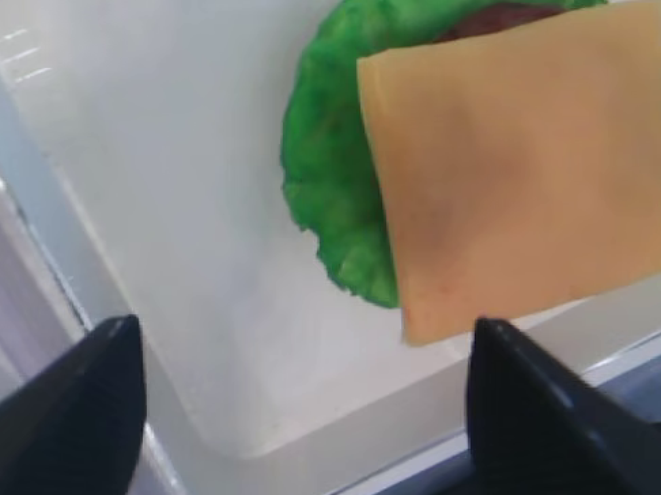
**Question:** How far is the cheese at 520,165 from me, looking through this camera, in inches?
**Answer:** Roughly 7.5 inches from the viewpoint.

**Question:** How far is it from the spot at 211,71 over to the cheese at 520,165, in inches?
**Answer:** Just about 3.8 inches.

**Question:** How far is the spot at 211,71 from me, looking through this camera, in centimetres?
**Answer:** Depth: 20.0 centimetres.

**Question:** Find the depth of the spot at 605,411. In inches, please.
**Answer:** Estimated at 3.5 inches.

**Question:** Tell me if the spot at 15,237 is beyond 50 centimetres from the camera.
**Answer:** no

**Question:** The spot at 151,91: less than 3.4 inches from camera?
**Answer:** no

